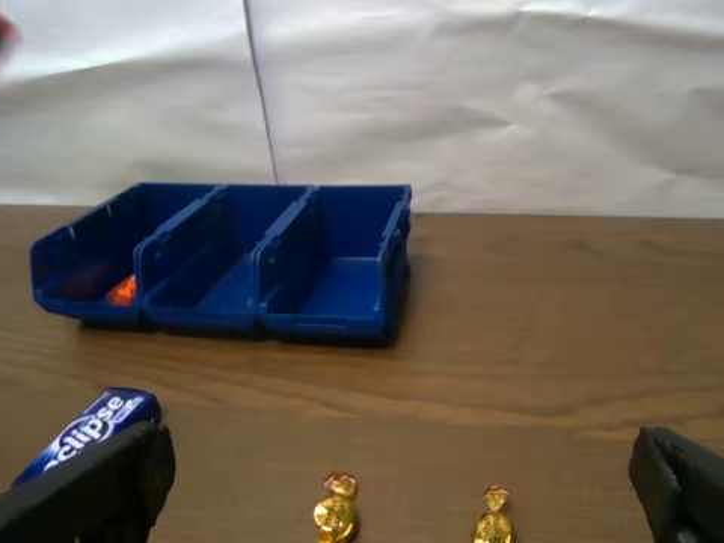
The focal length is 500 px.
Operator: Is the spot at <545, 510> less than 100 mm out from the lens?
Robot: no
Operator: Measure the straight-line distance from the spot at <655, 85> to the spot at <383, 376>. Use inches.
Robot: around 15.9 in
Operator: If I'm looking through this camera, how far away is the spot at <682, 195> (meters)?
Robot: around 0.520 m
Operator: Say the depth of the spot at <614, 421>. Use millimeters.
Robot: around 302 mm
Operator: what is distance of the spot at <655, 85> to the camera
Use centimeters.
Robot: around 47.5 cm
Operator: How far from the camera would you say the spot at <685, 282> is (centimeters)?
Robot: around 42.7 cm
